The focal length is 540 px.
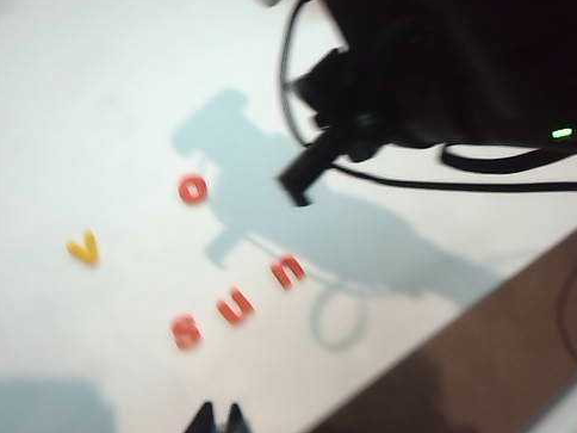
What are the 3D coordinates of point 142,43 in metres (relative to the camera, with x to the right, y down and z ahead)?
(-0.137, -0.163, 0.504)

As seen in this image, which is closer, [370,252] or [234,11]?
[370,252]

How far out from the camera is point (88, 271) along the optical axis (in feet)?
1.390

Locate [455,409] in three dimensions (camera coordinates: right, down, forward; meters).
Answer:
(0.364, 0.420, 1.203)

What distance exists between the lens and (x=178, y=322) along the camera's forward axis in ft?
1.398

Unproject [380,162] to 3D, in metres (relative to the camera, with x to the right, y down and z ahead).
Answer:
(0.089, -0.052, 0.521)

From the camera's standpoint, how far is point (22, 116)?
453mm

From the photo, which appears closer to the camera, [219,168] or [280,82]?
[219,168]

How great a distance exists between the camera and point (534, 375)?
1276mm

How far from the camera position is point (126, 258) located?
43.4 centimetres

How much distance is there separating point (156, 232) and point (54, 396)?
14.3cm

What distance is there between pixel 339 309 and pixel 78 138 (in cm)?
26.6

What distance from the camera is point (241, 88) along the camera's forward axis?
1.685 ft

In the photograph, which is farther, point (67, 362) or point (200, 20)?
point (200, 20)

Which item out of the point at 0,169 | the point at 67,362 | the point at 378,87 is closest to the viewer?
the point at 378,87

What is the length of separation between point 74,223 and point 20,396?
0.133 m

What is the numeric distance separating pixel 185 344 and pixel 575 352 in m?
1.200

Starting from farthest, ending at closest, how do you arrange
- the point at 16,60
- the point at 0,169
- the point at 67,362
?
the point at 16,60 > the point at 0,169 > the point at 67,362

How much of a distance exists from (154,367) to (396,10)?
30.7 cm

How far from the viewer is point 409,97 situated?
252mm

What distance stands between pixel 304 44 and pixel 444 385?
92.2 cm

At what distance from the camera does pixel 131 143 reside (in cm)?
46.9

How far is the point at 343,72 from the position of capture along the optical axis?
27.9 cm
